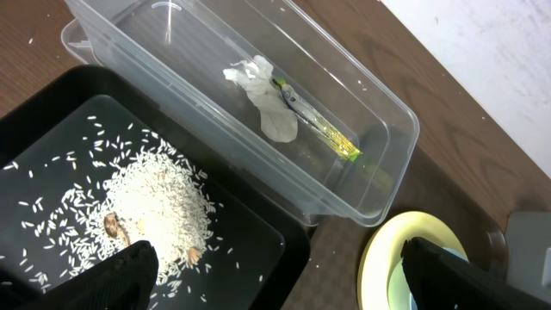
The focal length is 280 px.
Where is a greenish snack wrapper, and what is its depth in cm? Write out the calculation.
Position in the image: (318, 129)
Endpoints: (273, 81), (356, 159)
Apparent size = √((356 − 273)² + (159 − 81)²) = 114 px
Physical size ≈ 12.9 cm
Depth = focal length × physical size / apparent size = 280 × 12.9 / 114 = 31.7 cm
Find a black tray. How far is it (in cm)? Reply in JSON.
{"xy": [52, 141], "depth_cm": 24.8}
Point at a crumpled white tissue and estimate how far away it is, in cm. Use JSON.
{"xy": [275, 116], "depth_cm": 30.0}
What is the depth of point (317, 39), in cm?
27.4
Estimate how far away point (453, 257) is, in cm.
7.4
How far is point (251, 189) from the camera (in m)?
0.288
